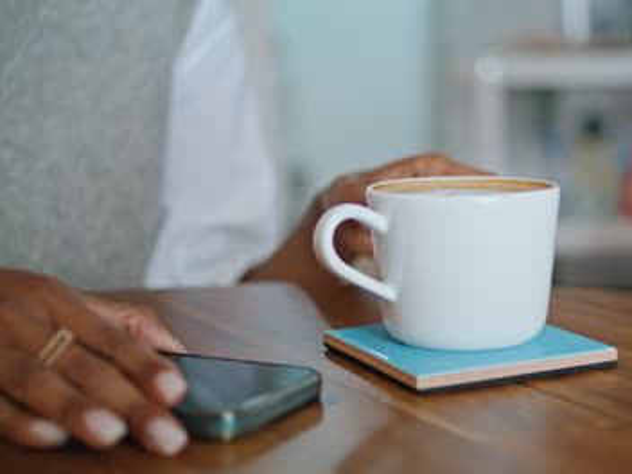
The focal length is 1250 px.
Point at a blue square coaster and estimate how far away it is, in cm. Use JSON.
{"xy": [467, 361], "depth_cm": 57.8}
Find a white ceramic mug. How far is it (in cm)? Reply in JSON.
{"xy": [455, 257], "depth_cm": 58.6}
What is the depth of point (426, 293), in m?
0.59
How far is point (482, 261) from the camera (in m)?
0.59
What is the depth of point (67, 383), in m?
0.51
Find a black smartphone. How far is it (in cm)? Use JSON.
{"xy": [239, 394], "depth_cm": 52.1}
